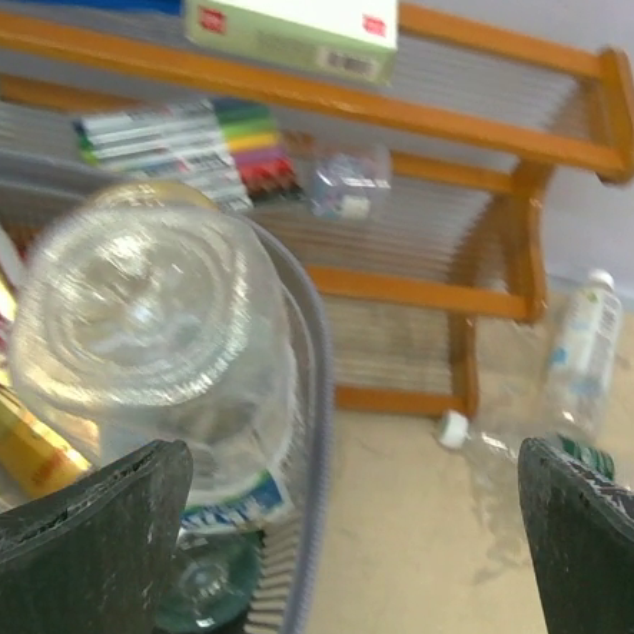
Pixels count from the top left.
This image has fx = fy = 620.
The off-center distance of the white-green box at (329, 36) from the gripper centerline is 21 millimetres left.
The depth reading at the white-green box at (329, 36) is 329 millimetres.
